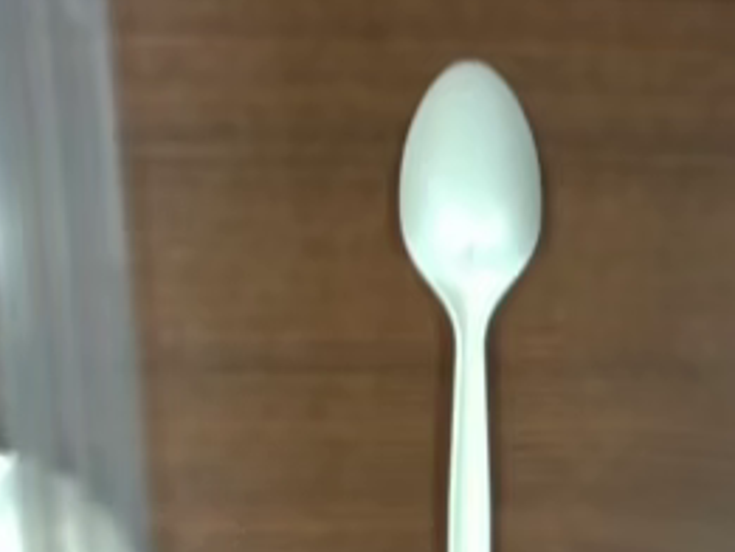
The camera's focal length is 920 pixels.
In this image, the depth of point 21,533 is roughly 25 cm.
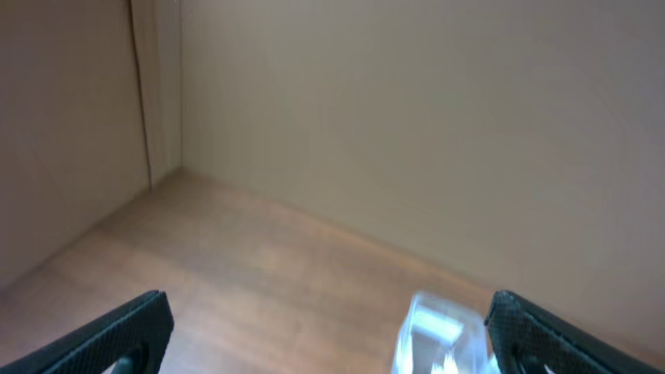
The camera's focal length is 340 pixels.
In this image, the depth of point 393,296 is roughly 72 cm.
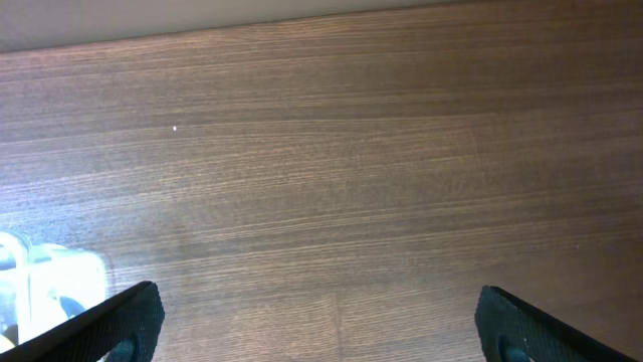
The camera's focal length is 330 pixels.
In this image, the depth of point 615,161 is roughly 34 cm.
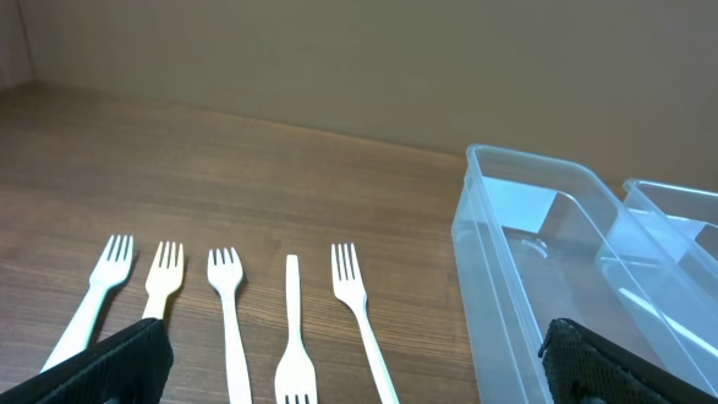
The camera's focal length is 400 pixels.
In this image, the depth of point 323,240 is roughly 40 cm.
